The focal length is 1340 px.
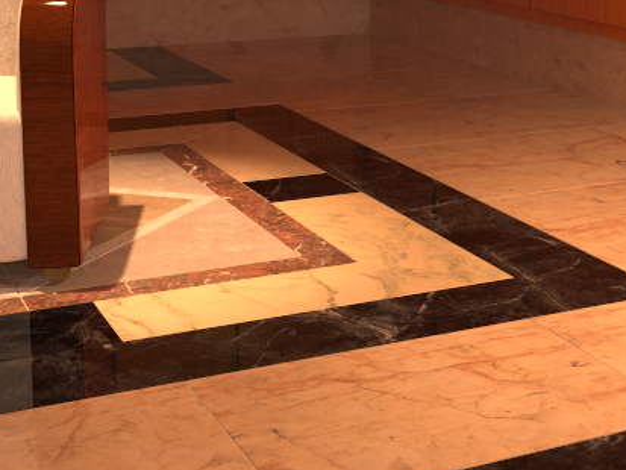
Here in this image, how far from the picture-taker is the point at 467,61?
5589 mm

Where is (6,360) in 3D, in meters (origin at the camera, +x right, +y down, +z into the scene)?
(-0.52, 0.21, 2.45)

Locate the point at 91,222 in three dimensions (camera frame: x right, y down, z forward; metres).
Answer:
(-0.46, -0.03, 2.96)

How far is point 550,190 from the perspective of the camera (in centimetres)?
347

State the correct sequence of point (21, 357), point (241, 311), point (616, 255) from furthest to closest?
point (616, 255)
point (241, 311)
point (21, 357)

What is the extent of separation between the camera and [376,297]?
8.83 ft

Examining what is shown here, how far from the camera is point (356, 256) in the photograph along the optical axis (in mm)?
2959

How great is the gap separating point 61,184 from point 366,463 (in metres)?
1.05

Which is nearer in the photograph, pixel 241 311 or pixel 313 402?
pixel 313 402

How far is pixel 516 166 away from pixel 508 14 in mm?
1564

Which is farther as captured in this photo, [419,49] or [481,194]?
[419,49]

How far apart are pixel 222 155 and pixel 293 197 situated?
1.81 ft

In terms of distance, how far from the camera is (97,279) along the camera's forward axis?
9.39ft

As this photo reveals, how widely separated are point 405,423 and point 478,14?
11.7 feet

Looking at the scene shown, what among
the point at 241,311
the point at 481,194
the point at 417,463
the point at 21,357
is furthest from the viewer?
the point at 481,194

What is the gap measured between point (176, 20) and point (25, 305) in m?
3.60

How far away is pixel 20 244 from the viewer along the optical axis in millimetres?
2803

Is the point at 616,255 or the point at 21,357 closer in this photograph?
the point at 21,357

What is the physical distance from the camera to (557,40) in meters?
4.89

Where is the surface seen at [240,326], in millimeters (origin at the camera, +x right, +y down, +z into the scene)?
(-130, 165, 2563)

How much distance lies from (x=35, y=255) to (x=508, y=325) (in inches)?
37.9

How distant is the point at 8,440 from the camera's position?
2130 mm

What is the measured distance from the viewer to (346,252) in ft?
9.82
